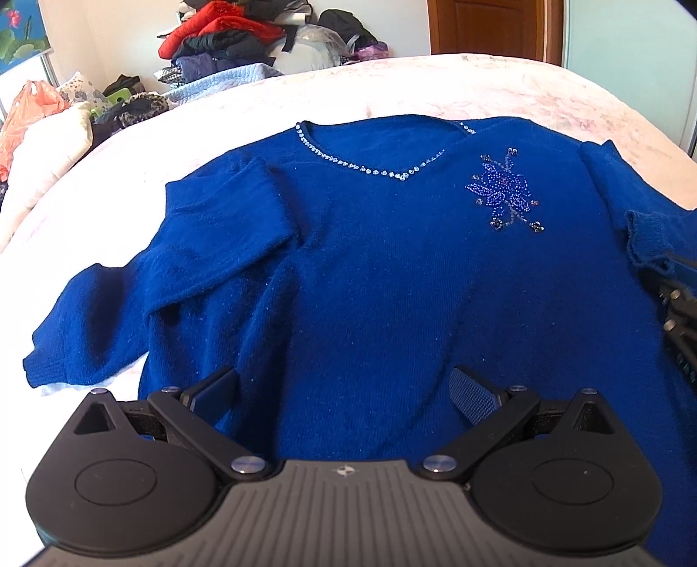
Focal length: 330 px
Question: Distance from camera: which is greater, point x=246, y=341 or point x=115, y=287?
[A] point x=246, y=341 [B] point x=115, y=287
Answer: [B]

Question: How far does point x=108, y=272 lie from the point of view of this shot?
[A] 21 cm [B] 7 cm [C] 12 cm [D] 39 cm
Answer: [A]

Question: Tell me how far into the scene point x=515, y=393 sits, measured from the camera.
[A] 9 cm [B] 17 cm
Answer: [A]

